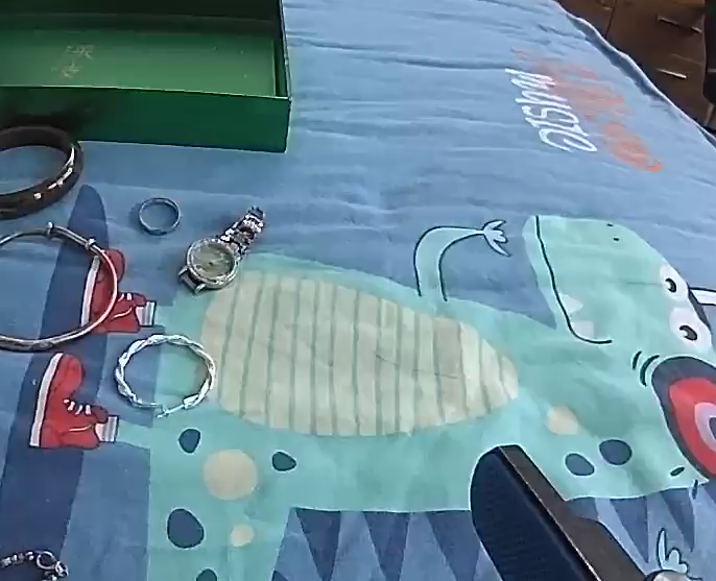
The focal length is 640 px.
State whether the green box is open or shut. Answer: The green box is open.
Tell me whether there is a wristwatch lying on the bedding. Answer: Yes, there is.
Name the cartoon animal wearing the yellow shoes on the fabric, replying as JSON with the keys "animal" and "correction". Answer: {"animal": "dinosaur", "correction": "The shoes are red, not yellow."}
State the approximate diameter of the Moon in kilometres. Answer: About 3,475 kilometres
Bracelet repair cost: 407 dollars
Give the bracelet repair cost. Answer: 407 dollars
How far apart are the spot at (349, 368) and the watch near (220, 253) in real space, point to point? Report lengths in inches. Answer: 3.1 in
